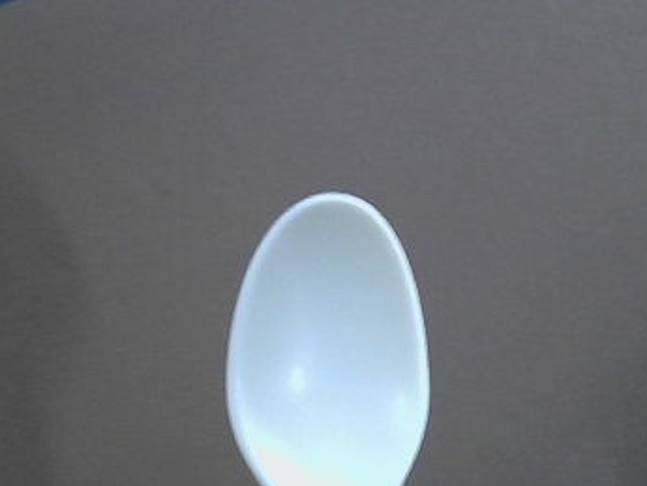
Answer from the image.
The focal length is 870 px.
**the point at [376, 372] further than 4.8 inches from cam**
Yes.

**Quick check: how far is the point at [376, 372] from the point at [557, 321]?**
4.4 inches or so.

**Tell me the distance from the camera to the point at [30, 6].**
9.2 inches from the camera.

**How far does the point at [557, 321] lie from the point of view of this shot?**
Around 10.0 inches.

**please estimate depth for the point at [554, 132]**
Maybe 10.2 inches.

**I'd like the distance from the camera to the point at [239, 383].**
6.2 inches from the camera.

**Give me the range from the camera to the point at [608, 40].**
Around 10.5 inches.

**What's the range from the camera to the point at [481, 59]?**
Estimated at 10.2 inches.

